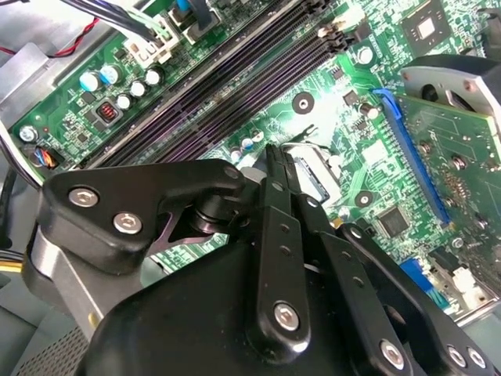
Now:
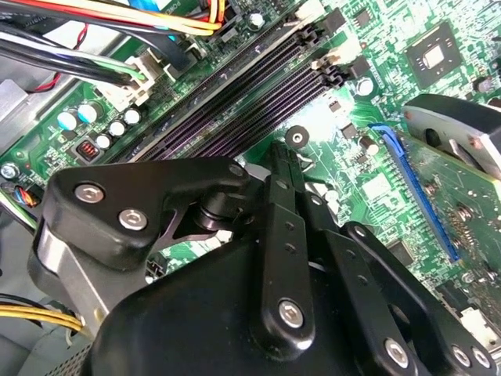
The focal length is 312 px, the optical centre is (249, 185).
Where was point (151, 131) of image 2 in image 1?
[168, 95]
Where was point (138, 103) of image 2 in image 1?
[161, 61]
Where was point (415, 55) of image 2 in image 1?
[409, 26]
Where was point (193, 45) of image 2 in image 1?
[212, 9]
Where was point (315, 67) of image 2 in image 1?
[321, 35]
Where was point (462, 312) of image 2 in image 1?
[454, 271]
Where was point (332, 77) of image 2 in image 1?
[337, 42]
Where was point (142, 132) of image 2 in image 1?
[159, 96]
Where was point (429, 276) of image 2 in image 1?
[422, 242]
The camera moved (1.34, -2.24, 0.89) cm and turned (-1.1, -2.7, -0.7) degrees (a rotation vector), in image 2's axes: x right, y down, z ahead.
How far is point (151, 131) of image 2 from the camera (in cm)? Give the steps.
Same point in image 1: (168, 95)
Lens distortion: small
Without the rotation = (168, 95) rotated by (1.1, 2.7, 0.7) degrees = (184, 89)
Disparity in y = 89 − 131 = -42 px
Pixels from centre = 89 − 185 = -96 px
Depth = (focal length × move down − pixels from centre × move ahead) / disparity = (312 × (-2.24) − (-96) × 0.89) / (-42) = (-698.88 − (-85.44)) / (-42) = -613.44 / (-42) = 14.6 cm
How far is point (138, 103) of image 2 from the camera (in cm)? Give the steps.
Same point in image 1: (161, 61)
Lens distortion: small
Without the rotation = (161, 61) rotated by (1.1, 2.7, 0.7) degrees = (178, 55)
Disparity in y = 55 − 103 = -48 px
Pixels from centre = 55 − 185 = -130 px
Depth = (focal length × move down − pixels from centre × move ahead) / disparity = (312 × (-2.24) − (-130) × 0.89) / (-48) = (-698.88 − (-115.7)) / (-48) = -583.18 / (-48) = 12.1 cm
